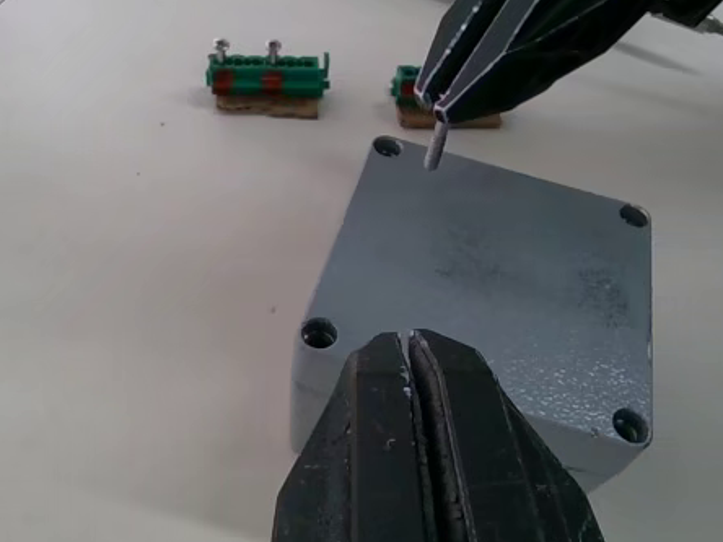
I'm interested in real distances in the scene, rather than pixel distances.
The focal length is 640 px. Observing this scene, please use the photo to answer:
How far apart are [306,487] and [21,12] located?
292 mm

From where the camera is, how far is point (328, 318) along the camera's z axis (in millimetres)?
134

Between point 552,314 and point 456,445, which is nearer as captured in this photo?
point 456,445

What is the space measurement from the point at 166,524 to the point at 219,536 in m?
0.013

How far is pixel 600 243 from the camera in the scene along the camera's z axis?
0.514 feet

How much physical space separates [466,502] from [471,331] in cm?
7.8

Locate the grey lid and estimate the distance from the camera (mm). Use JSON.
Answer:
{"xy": [507, 280], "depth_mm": 146}

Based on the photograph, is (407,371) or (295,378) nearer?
(407,371)

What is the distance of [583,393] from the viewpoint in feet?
0.428

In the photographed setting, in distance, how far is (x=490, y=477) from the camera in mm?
62

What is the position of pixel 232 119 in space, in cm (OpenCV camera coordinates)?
(-5.1, -5.9, 25.1)

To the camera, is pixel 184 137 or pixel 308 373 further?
pixel 184 137

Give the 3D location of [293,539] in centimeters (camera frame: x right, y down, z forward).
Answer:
(-0.6, 2.5, 5.9)

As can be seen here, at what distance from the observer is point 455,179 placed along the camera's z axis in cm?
15.8

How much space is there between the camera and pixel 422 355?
0.081 meters

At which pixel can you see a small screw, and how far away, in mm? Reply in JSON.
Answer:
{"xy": [433, 153], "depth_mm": 158}

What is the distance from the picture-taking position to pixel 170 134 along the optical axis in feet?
0.792

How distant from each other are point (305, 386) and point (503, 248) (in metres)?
0.056

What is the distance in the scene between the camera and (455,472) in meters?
0.063
